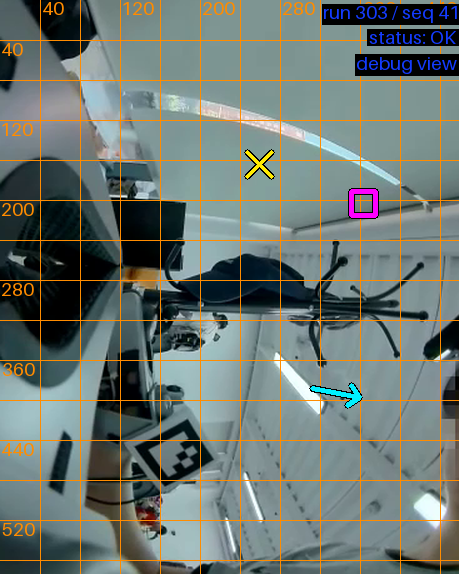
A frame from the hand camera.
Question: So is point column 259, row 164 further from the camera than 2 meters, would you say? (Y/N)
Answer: N.

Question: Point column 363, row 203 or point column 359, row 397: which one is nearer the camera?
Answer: point column 363, row 203

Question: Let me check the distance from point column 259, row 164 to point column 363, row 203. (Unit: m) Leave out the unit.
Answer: 0.91

